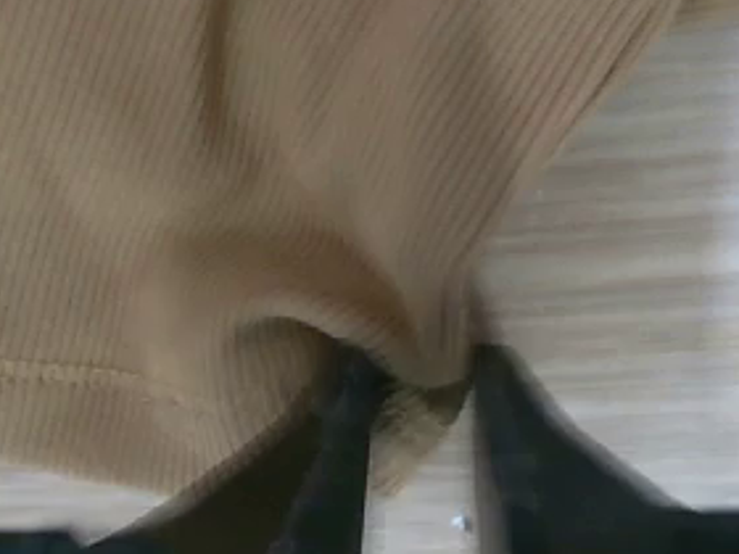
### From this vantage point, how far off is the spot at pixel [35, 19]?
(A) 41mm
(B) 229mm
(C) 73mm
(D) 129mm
(D)

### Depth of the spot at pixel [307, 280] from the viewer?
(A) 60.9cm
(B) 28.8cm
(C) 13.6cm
(C)

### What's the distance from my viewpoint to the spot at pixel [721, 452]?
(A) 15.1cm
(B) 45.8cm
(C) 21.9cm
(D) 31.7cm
(A)

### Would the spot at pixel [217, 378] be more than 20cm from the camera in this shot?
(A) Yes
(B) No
(B)

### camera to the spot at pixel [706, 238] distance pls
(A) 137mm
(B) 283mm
(A)

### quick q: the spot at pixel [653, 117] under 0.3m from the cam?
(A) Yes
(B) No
(A)

